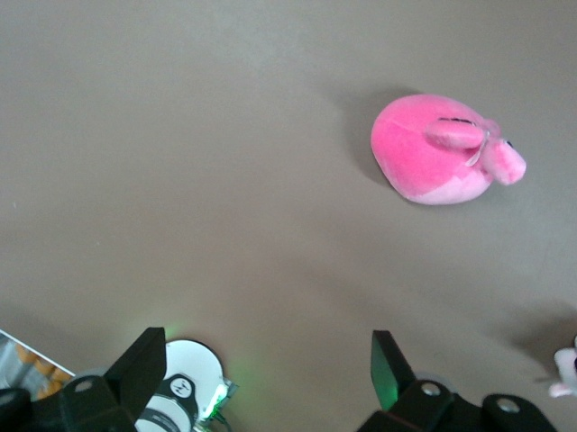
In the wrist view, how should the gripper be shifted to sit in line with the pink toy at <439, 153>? Right by 19.6 cm and up by 12.1 cm.
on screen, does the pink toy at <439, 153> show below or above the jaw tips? Above.
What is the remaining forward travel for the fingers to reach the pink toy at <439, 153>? 28.4 cm.
